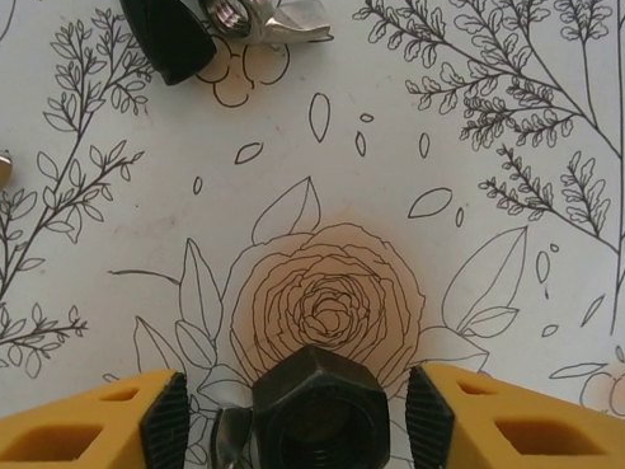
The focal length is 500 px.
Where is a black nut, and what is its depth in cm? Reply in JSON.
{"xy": [316, 427], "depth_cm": 9.7}
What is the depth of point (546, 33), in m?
0.10
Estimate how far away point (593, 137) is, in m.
0.10
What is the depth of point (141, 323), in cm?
9.3
